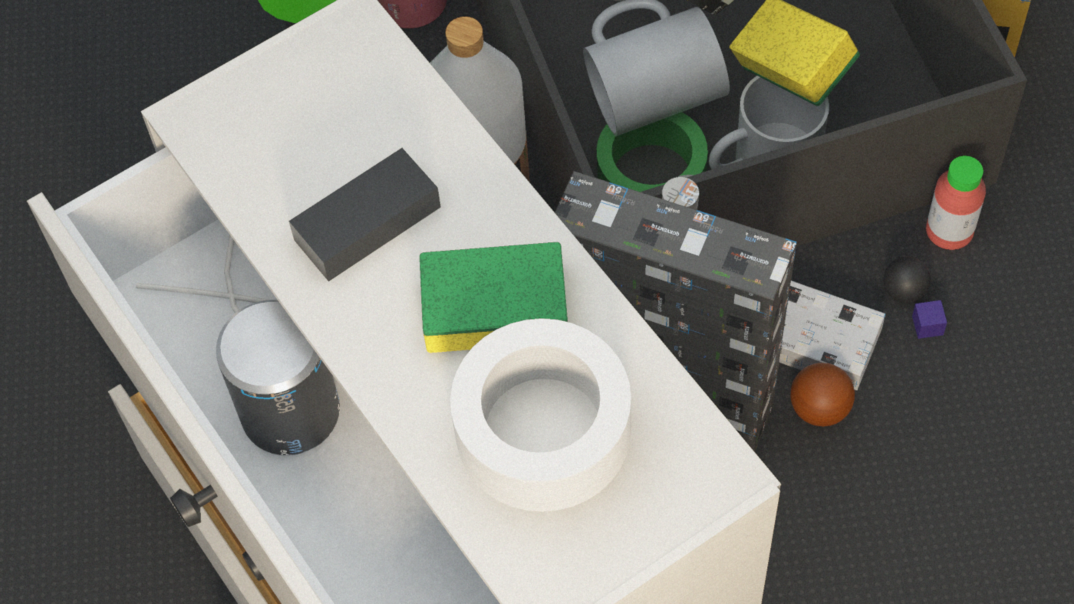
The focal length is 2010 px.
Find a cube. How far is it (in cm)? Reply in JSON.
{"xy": [929, 319], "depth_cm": 182.6}
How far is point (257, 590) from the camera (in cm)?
159.5
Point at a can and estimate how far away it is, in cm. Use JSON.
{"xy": [276, 380], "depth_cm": 138.2}
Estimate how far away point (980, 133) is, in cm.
182.8
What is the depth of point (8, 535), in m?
1.784
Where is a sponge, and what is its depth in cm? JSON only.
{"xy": [795, 50], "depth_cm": 182.6}
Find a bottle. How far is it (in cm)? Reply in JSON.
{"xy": [957, 204], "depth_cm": 182.3}
